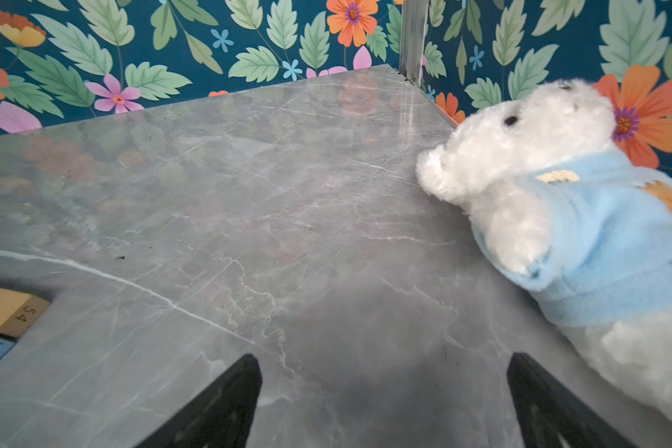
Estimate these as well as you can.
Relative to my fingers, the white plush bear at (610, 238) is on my right.
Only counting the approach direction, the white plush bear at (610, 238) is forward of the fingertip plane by 4.5 centimeters.
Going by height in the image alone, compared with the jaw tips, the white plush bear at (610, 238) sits higher.
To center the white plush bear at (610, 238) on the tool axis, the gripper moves 10.9 centimeters right and 2.8 centimeters up.
